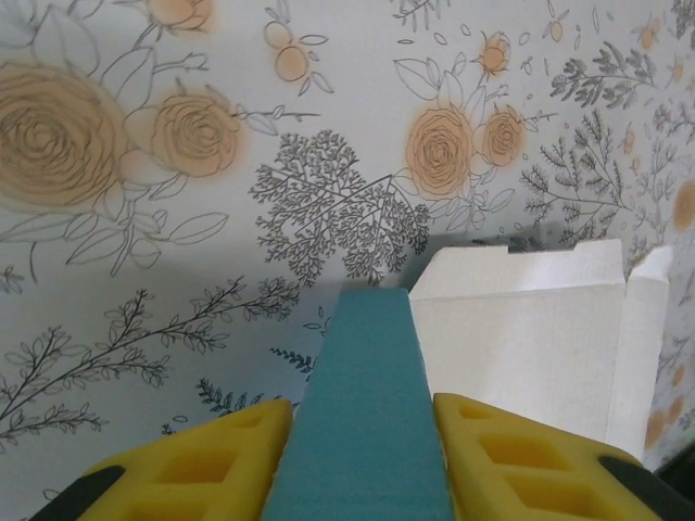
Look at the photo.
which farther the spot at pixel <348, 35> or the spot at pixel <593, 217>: the spot at pixel <593, 217>
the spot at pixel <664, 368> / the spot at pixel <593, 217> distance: 19.8 cm
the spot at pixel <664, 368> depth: 36.5 cm
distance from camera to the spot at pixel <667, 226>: 31.9 cm
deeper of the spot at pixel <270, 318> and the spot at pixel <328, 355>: the spot at pixel <270, 318>
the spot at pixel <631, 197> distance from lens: 28.4 cm
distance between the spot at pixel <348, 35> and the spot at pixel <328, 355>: 12.0 cm
